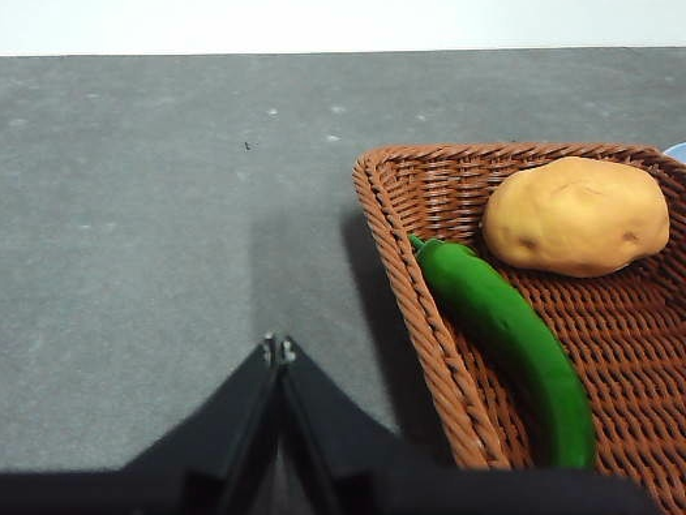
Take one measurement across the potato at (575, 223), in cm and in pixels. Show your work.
True span ≈ 6.2 cm
Edge pixels: (569, 274), (585, 159)
Span in the image = √((585 − 569)² + (274 − 159)²) = 116 px
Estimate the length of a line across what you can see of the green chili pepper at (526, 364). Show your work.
True span ≈ 12.2 cm
Edge pixels: (444, 242), (592, 460)
Span in the image = √((592 − 444)² + (460 − 242)²) = 263 px
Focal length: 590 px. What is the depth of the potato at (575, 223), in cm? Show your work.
Distance from the camera = focal length × true span / span in the image = 590 × 6.2 / 116 = 31.5 cm
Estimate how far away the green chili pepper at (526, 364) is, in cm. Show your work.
Distance from the camera = focal length × true span / span in the image = 590 × 12.2 / 263 = 27.4 cm
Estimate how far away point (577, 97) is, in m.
0.622
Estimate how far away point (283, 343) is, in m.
0.126
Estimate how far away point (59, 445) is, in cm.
25.0
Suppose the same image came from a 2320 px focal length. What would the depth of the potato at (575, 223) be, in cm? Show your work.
Distance from the camera = focal length × true span / span in the image = 2320 × 6.2 / 116 = 124.0 cm
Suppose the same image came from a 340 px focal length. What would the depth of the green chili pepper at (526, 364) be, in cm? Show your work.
Distance from the camera = focal length × true span / span in the image = 340 × 12.2 / 263 = 15.8 cm
